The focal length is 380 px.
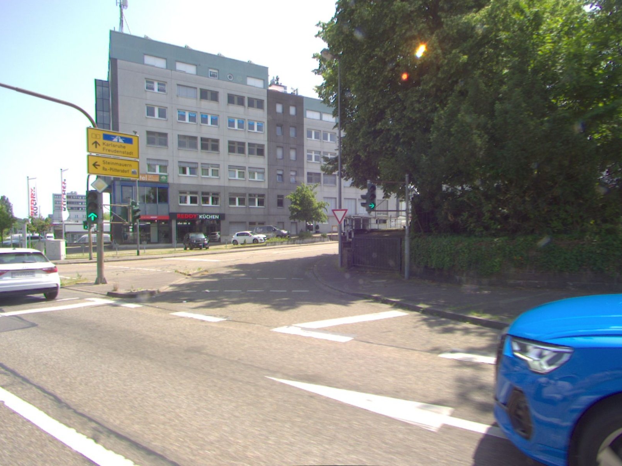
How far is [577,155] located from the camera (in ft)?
28.0

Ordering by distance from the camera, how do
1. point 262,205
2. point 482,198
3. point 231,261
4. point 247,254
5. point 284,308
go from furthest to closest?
point 262,205
point 247,254
point 231,261
point 482,198
point 284,308

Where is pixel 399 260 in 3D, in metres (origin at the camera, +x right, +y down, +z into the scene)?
(3.85, 1.16, 16.45)

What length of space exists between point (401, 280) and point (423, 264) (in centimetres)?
96

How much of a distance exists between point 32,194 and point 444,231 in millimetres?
38781

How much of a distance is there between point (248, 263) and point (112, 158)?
10616mm

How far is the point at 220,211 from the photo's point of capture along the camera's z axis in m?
49.2

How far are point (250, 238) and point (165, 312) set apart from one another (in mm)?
34644

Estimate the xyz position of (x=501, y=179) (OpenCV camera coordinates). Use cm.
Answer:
(511, -139, 995)

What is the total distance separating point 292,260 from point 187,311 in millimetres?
16513

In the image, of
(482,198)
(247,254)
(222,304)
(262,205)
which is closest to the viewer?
(222,304)

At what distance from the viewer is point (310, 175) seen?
182 feet

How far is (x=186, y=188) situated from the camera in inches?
1861

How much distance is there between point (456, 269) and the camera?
1120 cm

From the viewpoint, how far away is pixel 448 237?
12.1m

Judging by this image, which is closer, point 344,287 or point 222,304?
point 222,304

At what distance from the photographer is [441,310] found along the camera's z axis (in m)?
7.56

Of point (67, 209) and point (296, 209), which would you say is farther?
point (296, 209)

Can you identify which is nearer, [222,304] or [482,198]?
[222,304]

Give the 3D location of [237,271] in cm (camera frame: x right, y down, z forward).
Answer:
(-360, 184, 1911)

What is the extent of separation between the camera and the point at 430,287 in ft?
36.5

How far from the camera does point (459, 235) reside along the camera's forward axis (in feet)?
41.0

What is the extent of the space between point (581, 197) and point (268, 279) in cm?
1095
